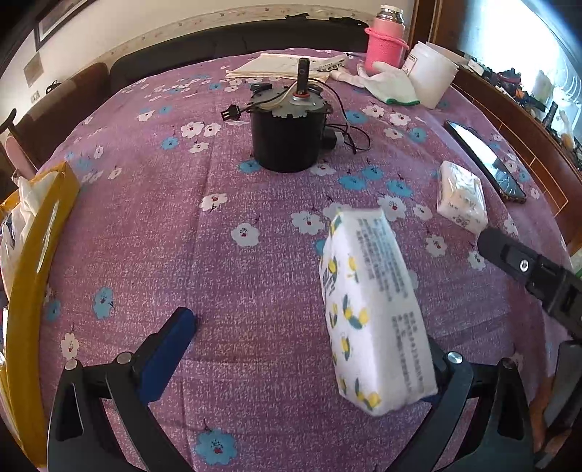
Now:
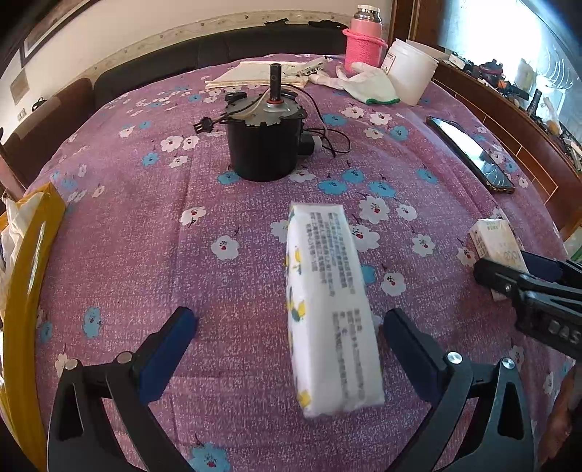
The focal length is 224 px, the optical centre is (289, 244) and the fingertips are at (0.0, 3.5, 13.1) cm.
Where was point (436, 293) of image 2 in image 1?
[446, 293]
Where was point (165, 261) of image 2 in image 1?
[183, 244]
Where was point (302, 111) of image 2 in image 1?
[328, 106]
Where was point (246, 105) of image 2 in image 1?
[272, 97]
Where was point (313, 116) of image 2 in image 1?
[335, 112]
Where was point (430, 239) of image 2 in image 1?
[443, 240]
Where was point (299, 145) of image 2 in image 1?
[322, 139]
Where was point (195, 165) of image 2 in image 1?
[216, 152]
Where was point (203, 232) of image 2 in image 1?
[223, 219]
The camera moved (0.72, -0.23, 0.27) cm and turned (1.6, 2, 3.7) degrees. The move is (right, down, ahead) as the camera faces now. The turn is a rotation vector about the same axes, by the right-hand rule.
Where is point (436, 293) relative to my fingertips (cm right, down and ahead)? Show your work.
In image 1: (446, 293)
Lens distortion: too large to triangulate
Depth by eye ≈ 11.8 cm
Right of the camera ≈ 9.3 cm
Down from the camera ≈ 3.1 cm
Offset = (right, down, depth) − fingertips = (9.3, 3.1, 11.8) − (0.0, 3.5, 13.1) = (9.3, -0.4, -1.3) cm
If I closed now, would that point be between the fingertips? no
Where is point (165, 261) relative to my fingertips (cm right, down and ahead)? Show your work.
In image 1: (183, 244)
Lens distortion: too large to triangulate
Depth by eye ≈ 12.9 cm
Right of the camera ≈ -8.1 cm
Down from the camera ≈ 1.1 cm
Offset = (right, down, depth) − fingertips = (-8.1, 1.1, 12.9) − (0.0, 3.5, 13.1) = (-8.1, -2.4, -0.2) cm
If I closed now, would that point be between the fingertips? no
